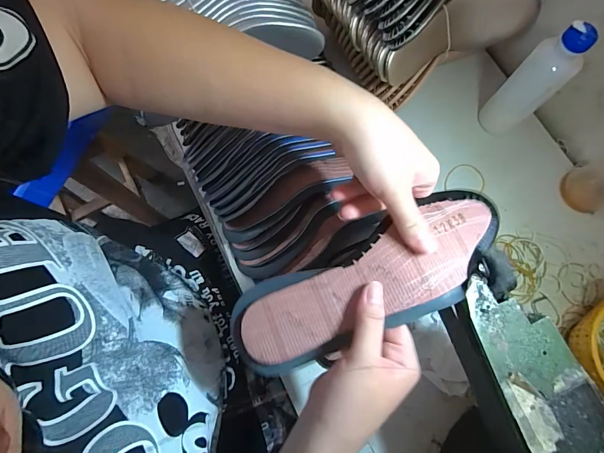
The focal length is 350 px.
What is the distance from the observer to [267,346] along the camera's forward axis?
0.938ft

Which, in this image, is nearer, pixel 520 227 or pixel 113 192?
pixel 520 227

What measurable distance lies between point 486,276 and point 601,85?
0.352m

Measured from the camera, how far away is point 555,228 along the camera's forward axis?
0.486 m

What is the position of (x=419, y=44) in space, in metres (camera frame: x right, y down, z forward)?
(0.153, -0.236, 0.448)

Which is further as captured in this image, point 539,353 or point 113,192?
point 113,192

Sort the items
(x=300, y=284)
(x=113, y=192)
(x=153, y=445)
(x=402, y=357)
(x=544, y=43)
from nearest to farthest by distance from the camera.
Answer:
(x=153, y=445), (x=402, y=357), (x=300, y=284), (x=544, y=43), (x=113, y=192)

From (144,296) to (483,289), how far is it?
12.18 inches

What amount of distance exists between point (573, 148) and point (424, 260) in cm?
41.2

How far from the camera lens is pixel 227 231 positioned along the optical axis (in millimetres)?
457

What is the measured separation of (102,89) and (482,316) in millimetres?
359

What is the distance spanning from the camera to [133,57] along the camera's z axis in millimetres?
266

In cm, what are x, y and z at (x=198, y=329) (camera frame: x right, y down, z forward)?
(-11.2, 11.2, 37.9)

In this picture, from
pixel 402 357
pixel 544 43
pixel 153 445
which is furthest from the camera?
pixel 544 43

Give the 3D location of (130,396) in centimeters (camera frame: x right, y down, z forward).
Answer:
(-11.6, 11.5, 23.7)

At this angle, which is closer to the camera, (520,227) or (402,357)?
(402,357)

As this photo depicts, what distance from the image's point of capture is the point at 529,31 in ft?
1.626

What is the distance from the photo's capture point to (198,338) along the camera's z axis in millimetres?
371

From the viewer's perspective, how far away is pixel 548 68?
0.412 metres

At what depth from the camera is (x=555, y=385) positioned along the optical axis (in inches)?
10.44

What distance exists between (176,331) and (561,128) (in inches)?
23.61

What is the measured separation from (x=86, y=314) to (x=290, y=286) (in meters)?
0.147

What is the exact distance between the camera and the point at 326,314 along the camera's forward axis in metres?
0.288
